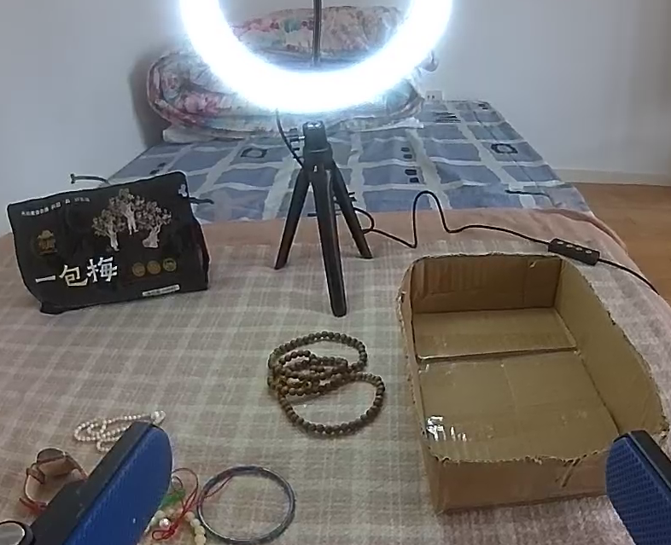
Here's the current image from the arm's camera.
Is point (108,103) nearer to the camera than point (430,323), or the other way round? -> Point (430,323) is closest.
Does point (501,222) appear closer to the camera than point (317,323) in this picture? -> no
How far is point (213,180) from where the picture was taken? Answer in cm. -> The camera is 103.0 cm from point (213,180).
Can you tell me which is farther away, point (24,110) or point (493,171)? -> The more distant is point (493,171).
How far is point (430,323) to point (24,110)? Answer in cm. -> That's roughly 82.2 cm.
